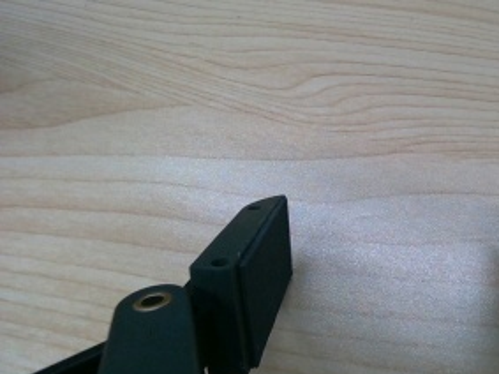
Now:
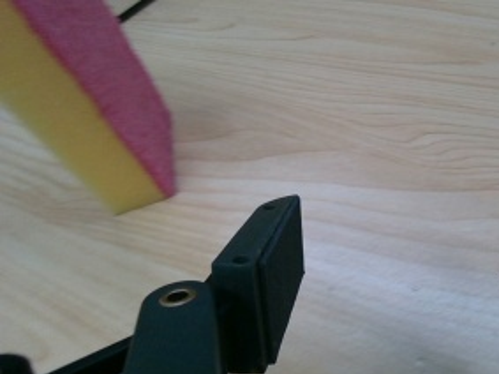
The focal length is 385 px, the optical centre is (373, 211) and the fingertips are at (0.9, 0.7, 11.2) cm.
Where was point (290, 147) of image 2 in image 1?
[116, 103]
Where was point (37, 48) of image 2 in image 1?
out of view
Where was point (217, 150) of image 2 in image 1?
[3, 112]
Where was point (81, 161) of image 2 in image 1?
out of view
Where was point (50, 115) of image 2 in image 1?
out of view
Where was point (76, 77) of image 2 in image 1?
out of view
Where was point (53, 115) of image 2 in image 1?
out of view
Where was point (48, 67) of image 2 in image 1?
out of view
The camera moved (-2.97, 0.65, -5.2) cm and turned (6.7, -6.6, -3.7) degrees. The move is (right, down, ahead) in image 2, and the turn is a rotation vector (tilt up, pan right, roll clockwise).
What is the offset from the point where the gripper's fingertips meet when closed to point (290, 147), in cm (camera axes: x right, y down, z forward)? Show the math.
Same point in image 1: (116, 103)
Lens distortion: small
With the camera's turn undone = (116, 103) rotated by (-6.7, 6.6, 3.7) degrees = (187, 142)
Parallax in x = 187 − 290 = -103 px
Pixels from centre = 187 − 373 = -186 px
Depth = (focal length × move right − pixels from centre × move ahead) / parallax = (385 × (-2.97) − (-186) × (-5.2)) / (-103) = (-1143.45 − 967.2) / (-103) = -2110.65 / (-103) = 20.5 cm
Right of the camera = (x − centre x) × depth / focal length = (290 − 373) × 20.5 / 385 = -4.4 cm
Down from the camera = (y − centre y) × depth / focal length = (147 − 211) × 20.5 / 385 = -3.4 cm
Offset = (right, down, depth) − fingertips = (-4.4, -3.4, 20.5) − (0.9, 0.7, 11.2) = (-5.3, -4.1, 9.3) cm
Between the fingers? no
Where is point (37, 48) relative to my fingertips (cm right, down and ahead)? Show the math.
Same point in image 1: out of view, so can't triangulate
Depth by eye ≈ 12.0 cm
Right of the camera = (x − centre x) × depth / focal length = (37 − 373) × 12.0 / 385 = -10.5 cm
Down from the camera = (y − centre y) × depth / focal length = (48 − 211) × 12.0 / 385 = -5.1 cm
Offset = (right, down, depth) − fingertips = (-10.5, -5.1, 12.0) − (0.9, 0.7, 11.2) = (-11.4, -5.8, 0.8) cm
Between the fingers? no
